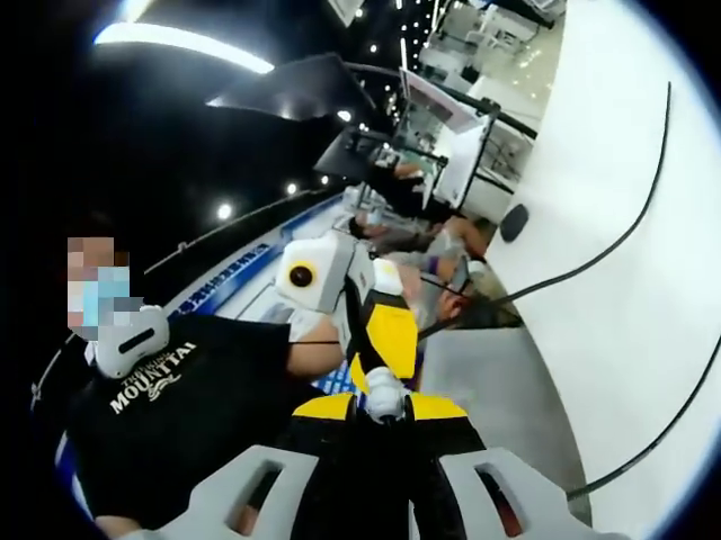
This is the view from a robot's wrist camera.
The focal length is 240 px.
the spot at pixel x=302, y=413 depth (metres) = 0.083
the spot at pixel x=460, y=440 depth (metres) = 0.062
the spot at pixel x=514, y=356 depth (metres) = 0.325
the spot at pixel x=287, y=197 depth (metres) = 3.203
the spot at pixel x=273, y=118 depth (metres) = 2.326
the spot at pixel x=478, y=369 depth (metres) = 0.323
